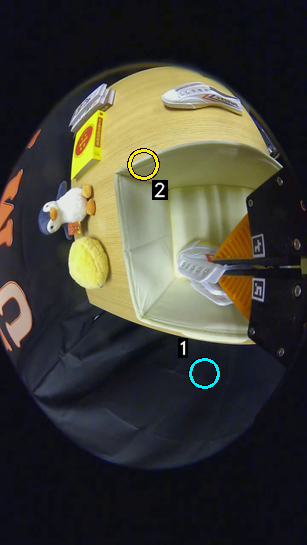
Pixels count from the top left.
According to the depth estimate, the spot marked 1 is 0.50 m from the camera.
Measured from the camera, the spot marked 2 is 0.12 m away.
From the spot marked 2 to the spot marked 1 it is 0.78 m.
